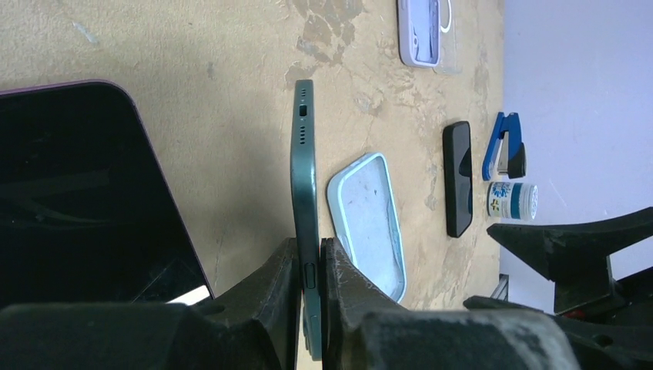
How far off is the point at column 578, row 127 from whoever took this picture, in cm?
Roughly 59.6 centimeters.
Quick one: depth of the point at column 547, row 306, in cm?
Somewhere near 68.2 centimeters.
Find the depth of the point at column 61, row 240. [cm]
Close to 11.9 centimeters.
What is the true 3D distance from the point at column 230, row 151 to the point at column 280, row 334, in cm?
Looks like 12.1 centimeters.
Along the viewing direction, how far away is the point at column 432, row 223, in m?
About 0.401 meters from the camera.
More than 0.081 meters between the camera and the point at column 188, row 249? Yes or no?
Yes.
